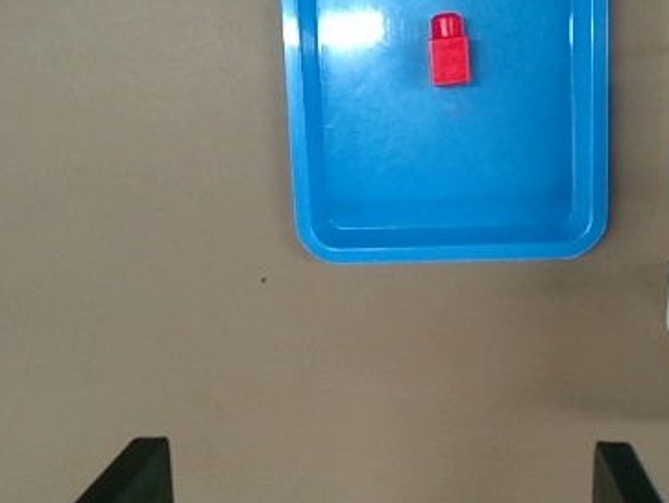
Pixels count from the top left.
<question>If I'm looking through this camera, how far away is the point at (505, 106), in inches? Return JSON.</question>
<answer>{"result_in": 23.6}</answer>
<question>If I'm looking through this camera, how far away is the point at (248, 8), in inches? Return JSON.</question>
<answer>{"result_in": 24.3}</answer>
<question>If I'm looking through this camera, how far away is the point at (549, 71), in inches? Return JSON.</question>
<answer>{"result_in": 23.1}</answer>
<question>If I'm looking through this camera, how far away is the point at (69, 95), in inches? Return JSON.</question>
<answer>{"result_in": 26.0}</answer>
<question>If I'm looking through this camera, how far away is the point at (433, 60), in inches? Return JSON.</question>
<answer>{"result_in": 22.6}</answer>
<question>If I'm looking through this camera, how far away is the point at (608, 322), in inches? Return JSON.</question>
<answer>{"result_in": 24.7}</answer>
